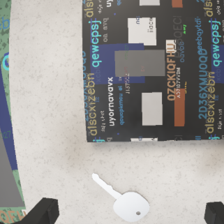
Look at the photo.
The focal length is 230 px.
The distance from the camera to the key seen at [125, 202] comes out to 17.6 centimetres.
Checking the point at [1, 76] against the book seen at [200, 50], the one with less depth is the book seen at [200, 50].
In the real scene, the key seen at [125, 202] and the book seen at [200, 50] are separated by 13.1 centimetres, point to point.
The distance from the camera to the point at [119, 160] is 17.4 centimetres.
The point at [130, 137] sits 15.6 centimetres from the camera.
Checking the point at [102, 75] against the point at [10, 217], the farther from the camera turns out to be the point at [10, 217].
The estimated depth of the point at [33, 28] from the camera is 16.6 centimetres.
